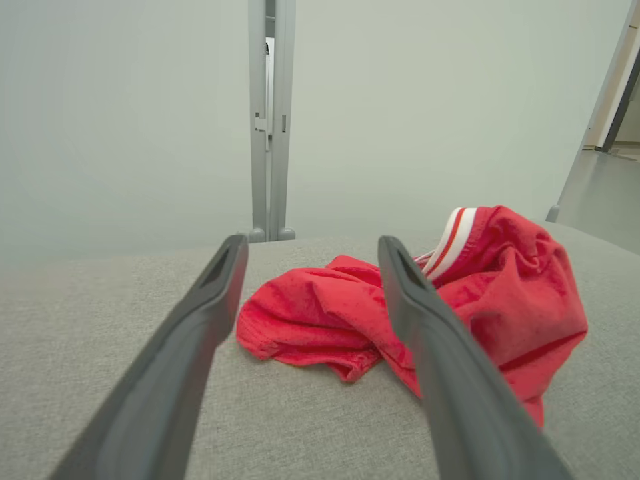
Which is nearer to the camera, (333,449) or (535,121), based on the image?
(333,449)

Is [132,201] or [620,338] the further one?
[132,201]

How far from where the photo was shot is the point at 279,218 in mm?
780

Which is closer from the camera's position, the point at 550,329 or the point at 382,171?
the point at 550,329

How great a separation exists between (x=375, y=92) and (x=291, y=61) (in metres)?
0.20

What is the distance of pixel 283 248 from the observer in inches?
17.67

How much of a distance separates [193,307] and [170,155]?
0.65m

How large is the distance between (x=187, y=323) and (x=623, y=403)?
0.36 meters

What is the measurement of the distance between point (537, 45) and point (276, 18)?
68.2 centimetres

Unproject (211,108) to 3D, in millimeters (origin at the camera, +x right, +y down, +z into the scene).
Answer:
(-215, -263, 627)

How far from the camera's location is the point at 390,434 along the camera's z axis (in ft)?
0.73

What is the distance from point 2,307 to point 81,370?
142mm

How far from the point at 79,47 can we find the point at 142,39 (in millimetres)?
105

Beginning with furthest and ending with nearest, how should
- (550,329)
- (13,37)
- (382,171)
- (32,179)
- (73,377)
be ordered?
(382,171) → (32,179) → (13,37) → (73,377) → (550,329)

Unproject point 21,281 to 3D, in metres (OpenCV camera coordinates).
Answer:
(-0.333, 0.046, 0.337)

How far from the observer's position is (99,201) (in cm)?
62.8

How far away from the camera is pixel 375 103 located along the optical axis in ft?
2.41

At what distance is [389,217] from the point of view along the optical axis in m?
0.90

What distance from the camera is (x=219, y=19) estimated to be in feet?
1.85

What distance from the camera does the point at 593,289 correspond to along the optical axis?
1.360 feet

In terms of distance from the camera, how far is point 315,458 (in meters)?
0.21

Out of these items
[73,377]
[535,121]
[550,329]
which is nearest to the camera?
[550,329]

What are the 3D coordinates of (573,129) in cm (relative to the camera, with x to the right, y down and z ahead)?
(77.4, -33.8, 100.4)
